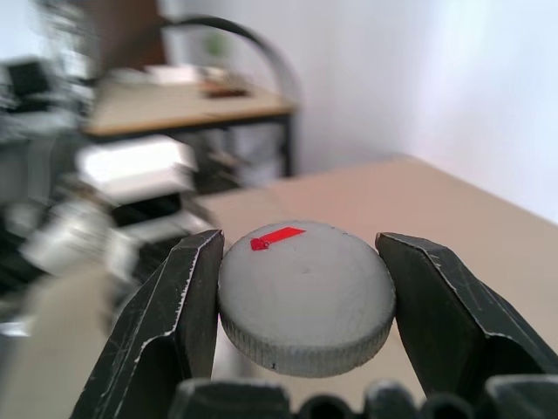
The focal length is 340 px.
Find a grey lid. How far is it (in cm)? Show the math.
Position in the image: (307, 303)
Endpoints: (219, 298), (394, 298)
Span in the image = 394 − 219 = 175 px
Physical span ≈ 4.3 cm
Depth = focal length × physical span ÷ span in the image = 340 × 4.3 ÷ 175 = 8.4 cm
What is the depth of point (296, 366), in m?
0.07
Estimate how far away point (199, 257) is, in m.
0.08
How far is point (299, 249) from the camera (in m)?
0.10
